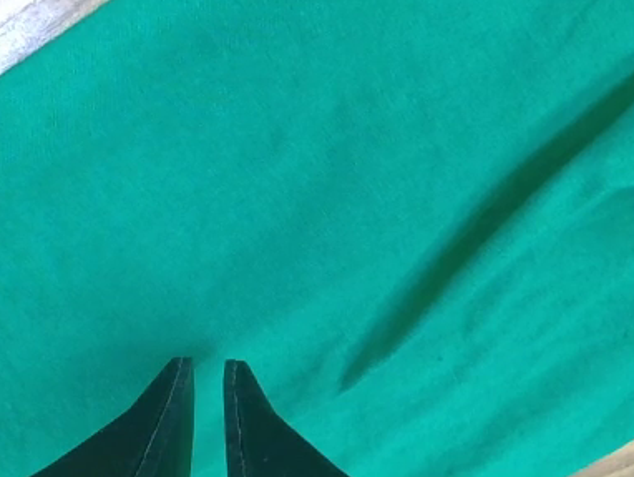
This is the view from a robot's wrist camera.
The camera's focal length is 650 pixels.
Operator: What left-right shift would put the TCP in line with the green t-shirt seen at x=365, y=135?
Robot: 0.039 meters right
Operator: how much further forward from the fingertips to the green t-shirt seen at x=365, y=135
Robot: approximately 0.051 meters
